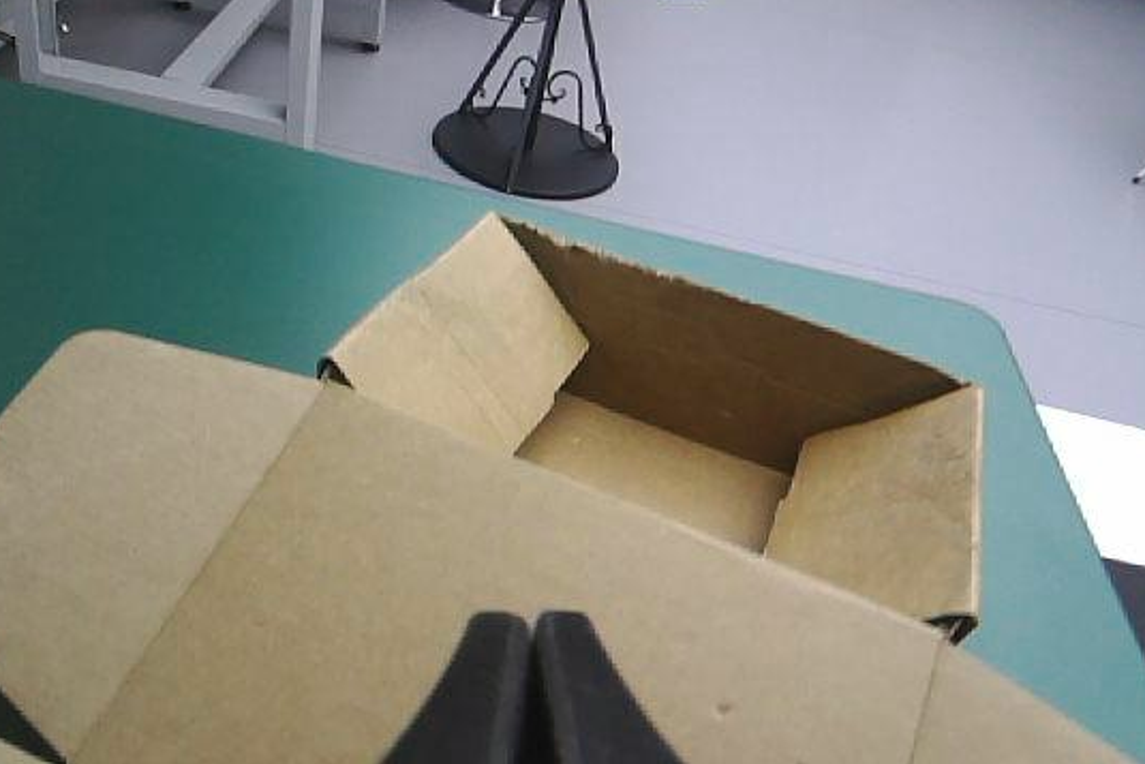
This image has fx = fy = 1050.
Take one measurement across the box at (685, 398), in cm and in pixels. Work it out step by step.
Physical span ≈ 29.1 cm
Edges: (405, 285), (978, 516)
Span in the image = √((978 - 405)² + (516 - 285)²) = 618 px
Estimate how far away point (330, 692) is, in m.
0.390
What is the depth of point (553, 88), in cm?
323.2
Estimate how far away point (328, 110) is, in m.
2.933
